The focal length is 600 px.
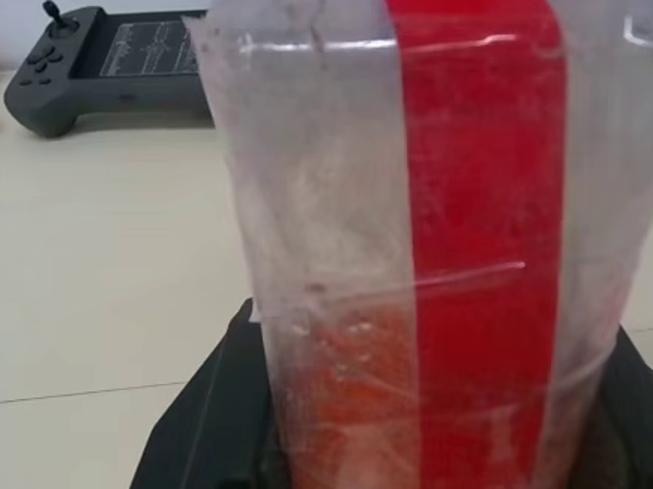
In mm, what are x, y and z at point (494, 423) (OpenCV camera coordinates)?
(17, 18, 58)

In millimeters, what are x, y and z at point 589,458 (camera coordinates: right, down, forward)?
(28, 23, 62)

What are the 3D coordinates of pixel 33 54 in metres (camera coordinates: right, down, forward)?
(-0.177, -0.116, 0.369)

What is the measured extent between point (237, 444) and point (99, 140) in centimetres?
33.8

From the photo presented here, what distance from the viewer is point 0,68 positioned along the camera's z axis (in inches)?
18.51

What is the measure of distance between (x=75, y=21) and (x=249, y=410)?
383 mm

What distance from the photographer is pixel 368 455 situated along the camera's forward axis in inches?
2.40

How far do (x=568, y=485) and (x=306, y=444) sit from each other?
0.099 feet

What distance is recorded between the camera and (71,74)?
0.35 metres

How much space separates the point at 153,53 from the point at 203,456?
1.144 feet

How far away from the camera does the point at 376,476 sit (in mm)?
62

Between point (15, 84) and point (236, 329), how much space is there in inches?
13.77

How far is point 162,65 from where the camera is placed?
0.36 metres

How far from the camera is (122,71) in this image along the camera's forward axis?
36.0 cm

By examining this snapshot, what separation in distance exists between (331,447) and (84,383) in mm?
154

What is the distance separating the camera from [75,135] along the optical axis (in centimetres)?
36.8

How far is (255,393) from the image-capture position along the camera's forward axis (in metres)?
0.06

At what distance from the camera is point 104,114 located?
39.3 cm
